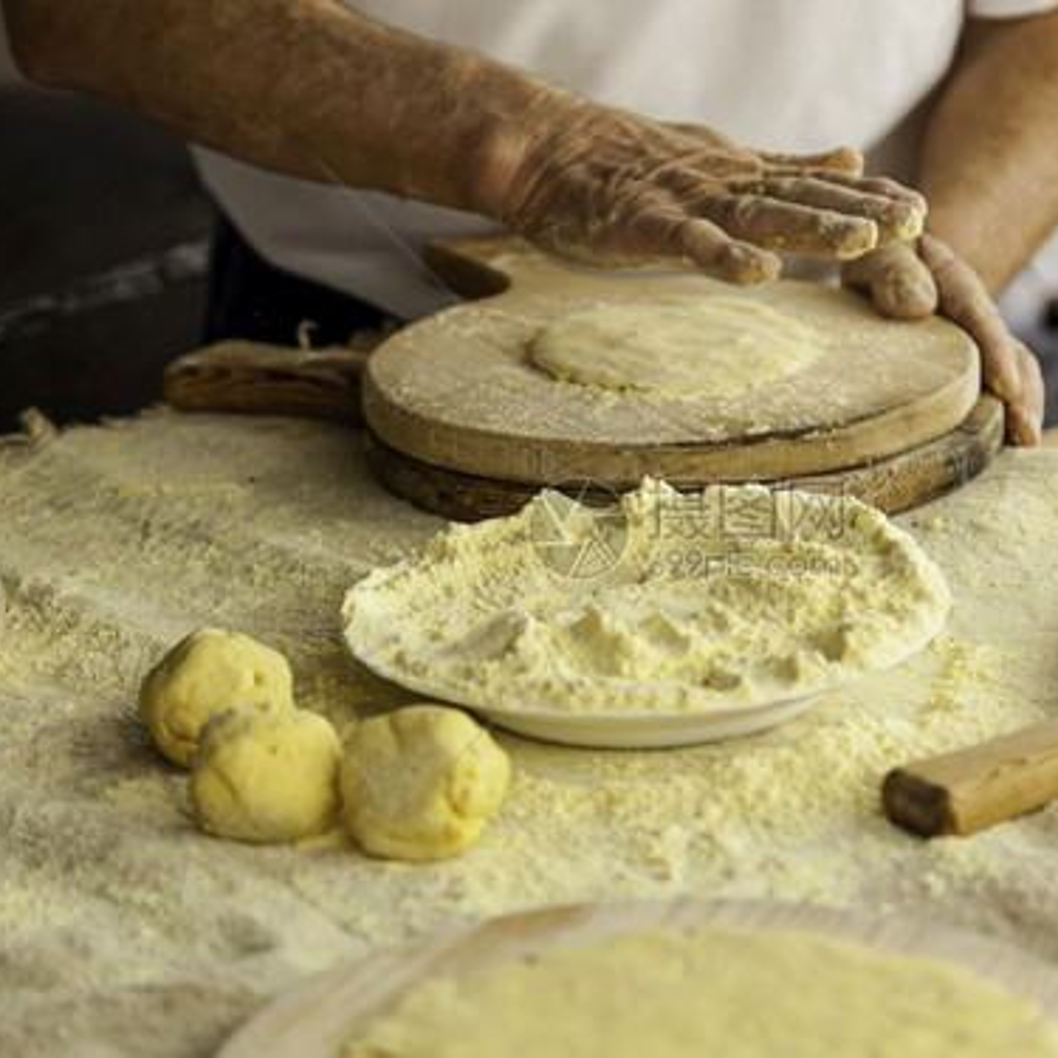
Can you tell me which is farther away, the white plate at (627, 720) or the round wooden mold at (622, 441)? the round wooden mold
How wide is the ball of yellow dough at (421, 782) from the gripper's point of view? ~0.059 m
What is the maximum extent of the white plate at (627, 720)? ~0.209 m
